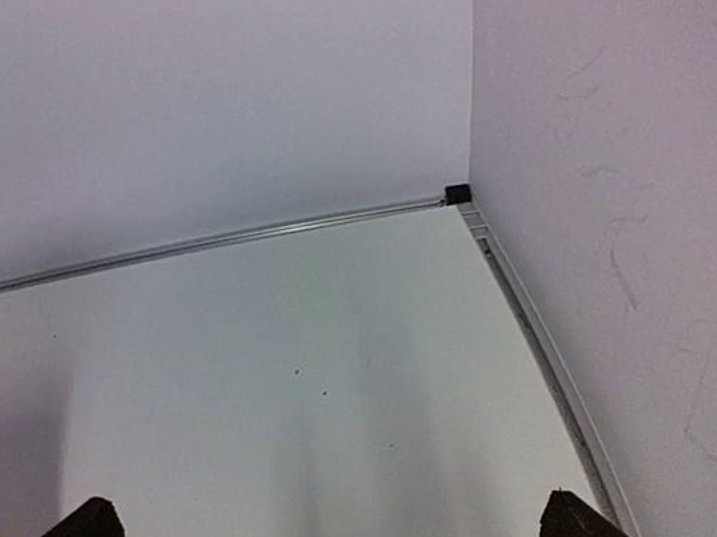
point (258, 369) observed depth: 40.6 centimetres
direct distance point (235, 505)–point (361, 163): 40.6 centimetres
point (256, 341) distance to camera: 43.1 centimetres
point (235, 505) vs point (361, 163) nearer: point (235, 505)
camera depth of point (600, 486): 29.8 centimetres
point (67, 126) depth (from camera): 47.2 centimetres
